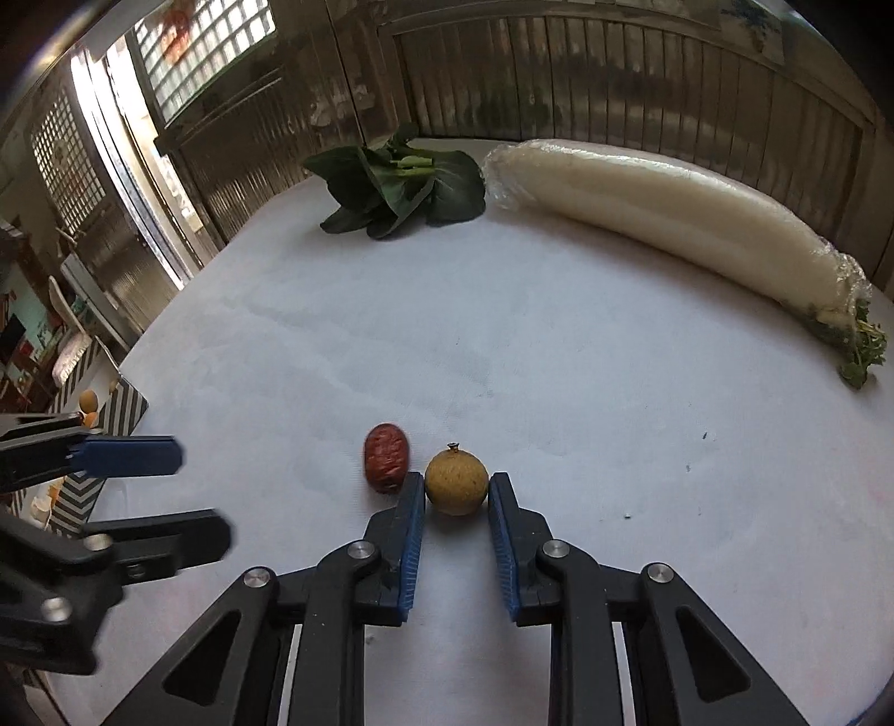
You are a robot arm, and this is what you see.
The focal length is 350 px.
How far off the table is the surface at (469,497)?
17 mm.
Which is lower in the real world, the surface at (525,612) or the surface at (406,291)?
The surface at (406,291).
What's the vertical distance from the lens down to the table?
129 mm.
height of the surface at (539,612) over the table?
46 mm.
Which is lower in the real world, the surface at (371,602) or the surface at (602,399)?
The surface at (602,399).
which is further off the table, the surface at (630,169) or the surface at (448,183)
The surface at (630,169).
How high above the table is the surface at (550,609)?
47 mm.
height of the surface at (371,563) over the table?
49 mm.
